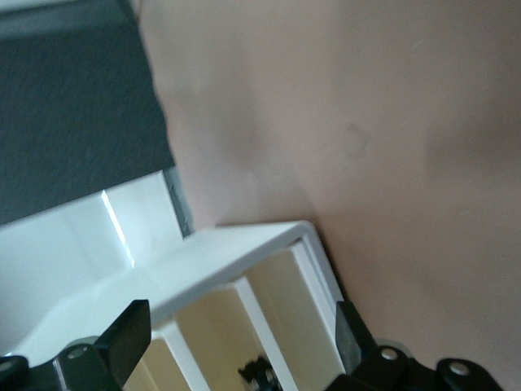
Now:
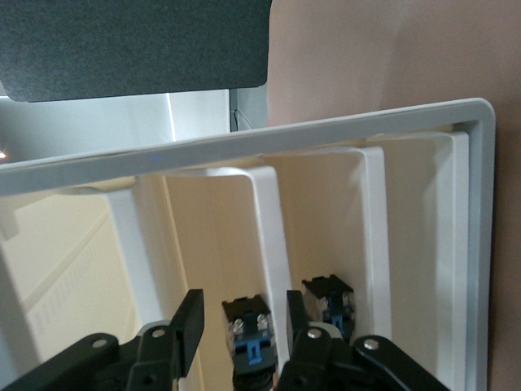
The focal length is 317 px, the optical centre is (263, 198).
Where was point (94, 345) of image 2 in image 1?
on the gripper
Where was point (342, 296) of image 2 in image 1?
[265, 374]
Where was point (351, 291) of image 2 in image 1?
[270, 367]
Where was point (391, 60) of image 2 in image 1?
[254, 184]
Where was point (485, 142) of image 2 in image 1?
[313, 244]
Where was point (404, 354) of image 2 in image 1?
on the gripper
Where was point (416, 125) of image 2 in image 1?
[261, 256]
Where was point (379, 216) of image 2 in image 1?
[259, 319]
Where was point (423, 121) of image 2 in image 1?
[265, 251]
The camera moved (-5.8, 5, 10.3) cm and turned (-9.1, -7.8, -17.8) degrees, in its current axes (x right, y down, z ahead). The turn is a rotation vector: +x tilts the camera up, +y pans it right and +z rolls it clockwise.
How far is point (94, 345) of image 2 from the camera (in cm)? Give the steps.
Match in image 1: it moves with the camera, so can't triangulate
Estimated depth ≈ 10.6 cm
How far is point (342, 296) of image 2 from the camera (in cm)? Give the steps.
Match in image 1: (265, 374)
Lens distortion: small
With the camera's turn undone = (265, 374) rotated by (9.1, 7.8, 17.8) degrees = (263, 313)
Shift in x = 263 - 342 = -79 px
Pixels from centre = 263 - 263 = 0 px
Depth = (focal length × move right - pixels from centre × move ahead) / shift = (317 × (-5.8) - 0 × 10.3) / (-79) = (-1838.6 - 0) / (-79) = -1838.6 / (-79) = 23.3 cm
